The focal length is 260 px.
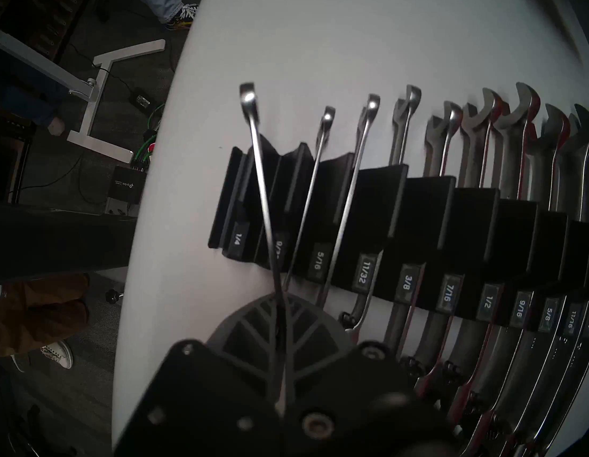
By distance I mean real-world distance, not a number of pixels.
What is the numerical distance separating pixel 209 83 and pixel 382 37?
0.104 meters

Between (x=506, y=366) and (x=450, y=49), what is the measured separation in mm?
172

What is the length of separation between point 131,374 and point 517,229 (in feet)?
0.708

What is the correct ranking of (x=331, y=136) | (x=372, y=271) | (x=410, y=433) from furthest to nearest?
(x=331, y=136), (x=372, y=271), (x=410, y=433)

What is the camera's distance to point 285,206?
0.116 metres

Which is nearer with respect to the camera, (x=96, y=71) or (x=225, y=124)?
(x=225, y=124)

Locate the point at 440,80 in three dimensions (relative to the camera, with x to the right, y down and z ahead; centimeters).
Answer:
(8.1, -8.1, 13.2)

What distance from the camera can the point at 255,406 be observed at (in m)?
0.055

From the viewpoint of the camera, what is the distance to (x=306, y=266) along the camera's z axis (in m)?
0.119

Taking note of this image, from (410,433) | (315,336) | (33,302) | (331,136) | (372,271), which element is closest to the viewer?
(410,433)

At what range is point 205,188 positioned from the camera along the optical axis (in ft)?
0.459

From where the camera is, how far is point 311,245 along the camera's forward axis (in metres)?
0.118

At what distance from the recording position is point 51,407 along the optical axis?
1128 millimetres

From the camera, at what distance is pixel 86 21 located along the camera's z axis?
1192 mm

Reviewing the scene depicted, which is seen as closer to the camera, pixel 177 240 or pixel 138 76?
pixel 177 240

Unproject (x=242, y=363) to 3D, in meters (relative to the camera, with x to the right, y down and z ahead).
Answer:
(-0.014, 0.038, 0.071)

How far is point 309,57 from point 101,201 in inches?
53.20

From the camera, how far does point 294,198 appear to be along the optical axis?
116 mm

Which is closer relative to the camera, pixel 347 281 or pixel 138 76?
pixel 347 281

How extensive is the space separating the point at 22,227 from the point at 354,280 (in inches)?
14.70

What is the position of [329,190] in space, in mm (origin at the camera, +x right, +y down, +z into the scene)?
(16, -17, 114)

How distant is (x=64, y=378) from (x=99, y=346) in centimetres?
39.6

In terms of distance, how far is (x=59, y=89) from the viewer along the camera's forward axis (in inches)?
40.04
